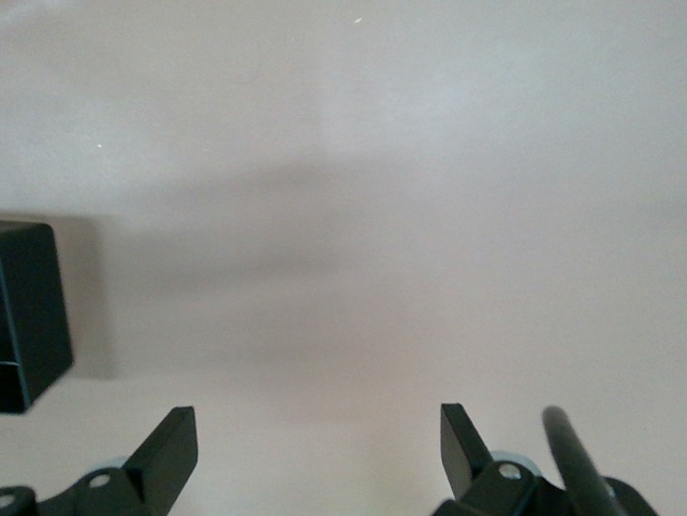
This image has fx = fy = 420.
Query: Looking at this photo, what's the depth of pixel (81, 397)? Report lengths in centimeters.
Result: 65.5 cm
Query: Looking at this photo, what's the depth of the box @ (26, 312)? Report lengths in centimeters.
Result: 51.6 cm
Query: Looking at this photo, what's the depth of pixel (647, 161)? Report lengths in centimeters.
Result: 50.4 cm
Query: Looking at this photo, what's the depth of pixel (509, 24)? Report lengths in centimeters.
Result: 47.2 cm
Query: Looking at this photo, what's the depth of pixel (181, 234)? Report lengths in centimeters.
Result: 56.9 cm
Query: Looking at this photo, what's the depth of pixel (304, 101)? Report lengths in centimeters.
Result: 51.0 cm
